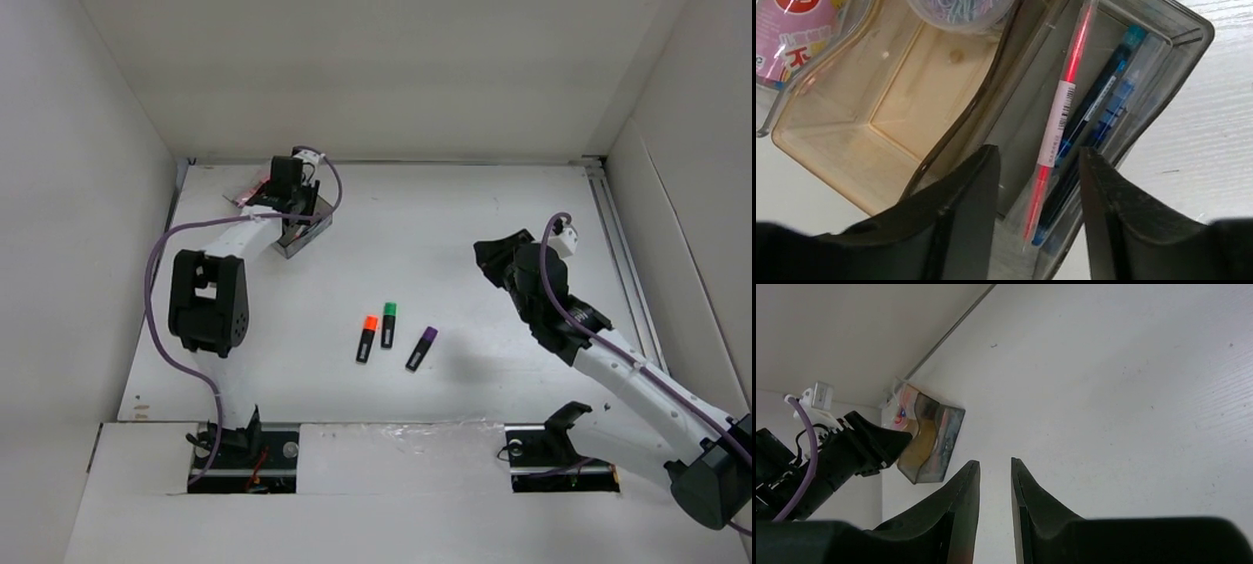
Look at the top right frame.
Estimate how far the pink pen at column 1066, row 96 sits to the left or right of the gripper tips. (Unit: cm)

1.3 cm right.

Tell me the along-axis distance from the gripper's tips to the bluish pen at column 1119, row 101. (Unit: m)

0.063 m.

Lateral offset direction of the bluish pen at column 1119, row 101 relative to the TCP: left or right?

Right.

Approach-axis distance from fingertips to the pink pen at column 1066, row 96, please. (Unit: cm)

6.2 cm.

